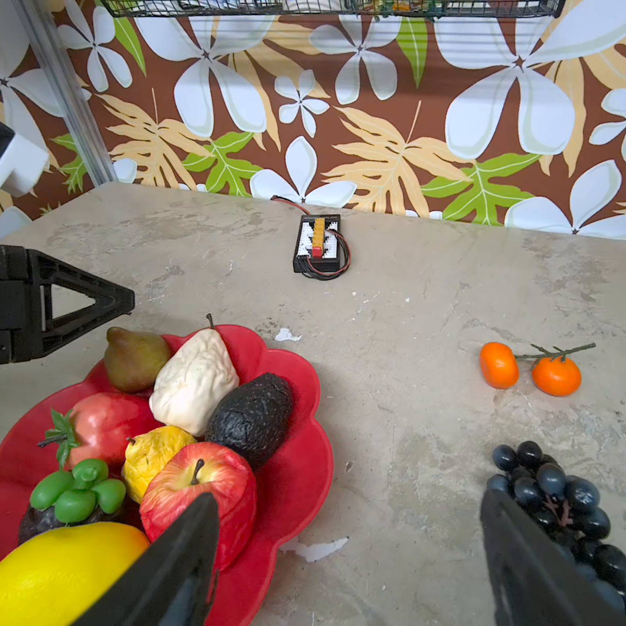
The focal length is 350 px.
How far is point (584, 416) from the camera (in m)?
0.336
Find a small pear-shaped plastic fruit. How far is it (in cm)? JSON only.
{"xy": [137, 353], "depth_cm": 31.1}
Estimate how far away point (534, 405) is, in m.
0.346
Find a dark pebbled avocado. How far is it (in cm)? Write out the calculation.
Pixel: (249, 422)
Edges: (225, 397), (285, 435)
Size in the image = √((285 − 225)² + (435 − 397)²) = 71 px
True size ≈ 5.7 cm
Depth = focal length × true size / size in the image = 350 × 5.7 / 71 = 28.1 cm
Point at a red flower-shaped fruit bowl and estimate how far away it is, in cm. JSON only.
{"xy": [297, 474], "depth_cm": 26.9}
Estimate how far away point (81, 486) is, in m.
0.237
